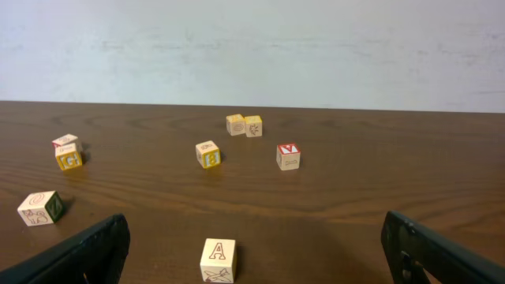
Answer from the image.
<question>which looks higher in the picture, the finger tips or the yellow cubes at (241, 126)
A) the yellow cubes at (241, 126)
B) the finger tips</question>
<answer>A</answer>
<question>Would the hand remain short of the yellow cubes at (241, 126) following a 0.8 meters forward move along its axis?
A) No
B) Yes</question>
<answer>A</answer>
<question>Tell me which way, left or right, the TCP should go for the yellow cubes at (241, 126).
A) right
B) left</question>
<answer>B</answer>
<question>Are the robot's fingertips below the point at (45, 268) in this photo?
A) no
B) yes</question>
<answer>A</answer>
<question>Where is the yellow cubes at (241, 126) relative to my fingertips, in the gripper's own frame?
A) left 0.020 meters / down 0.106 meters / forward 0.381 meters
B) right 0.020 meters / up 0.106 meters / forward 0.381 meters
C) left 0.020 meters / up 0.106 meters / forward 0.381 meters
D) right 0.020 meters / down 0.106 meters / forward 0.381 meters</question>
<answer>A</answer>
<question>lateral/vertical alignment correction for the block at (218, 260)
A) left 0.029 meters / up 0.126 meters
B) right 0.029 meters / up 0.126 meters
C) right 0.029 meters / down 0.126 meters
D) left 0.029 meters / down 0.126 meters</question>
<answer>D</answer>
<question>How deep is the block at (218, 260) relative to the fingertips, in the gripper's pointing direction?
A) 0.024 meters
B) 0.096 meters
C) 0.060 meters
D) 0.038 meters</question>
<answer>B</answer>
